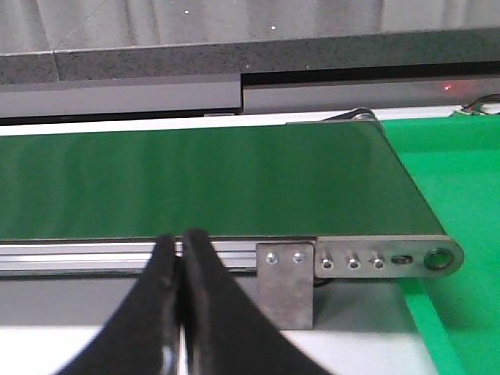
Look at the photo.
In the left-right direction, the metal bracket is displaced from the claw by 6.1 centimetres right.
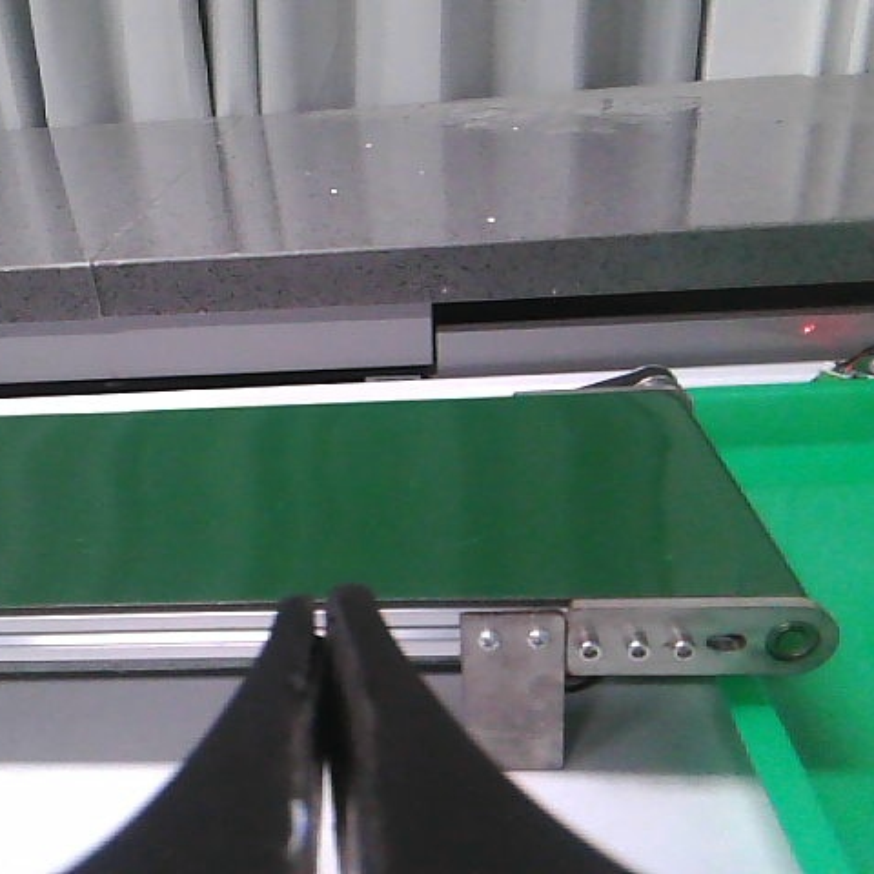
In the left-right direction, the green tray located at [833, 528] is displaced from the claw by 21.3 centimetres right.
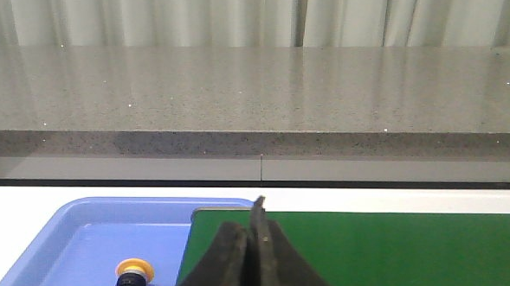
In the left-right direction, the green belt located at [385, 261] is displaced from the claw by 12.8 centimetres right.
